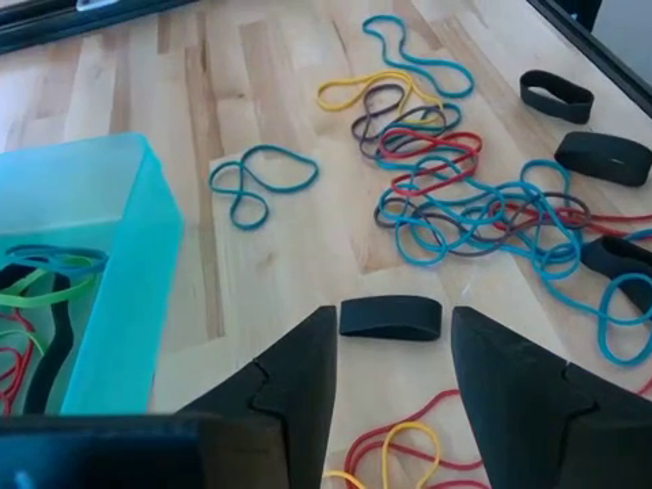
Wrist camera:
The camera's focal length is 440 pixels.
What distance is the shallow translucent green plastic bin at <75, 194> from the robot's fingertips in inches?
11.4 in.
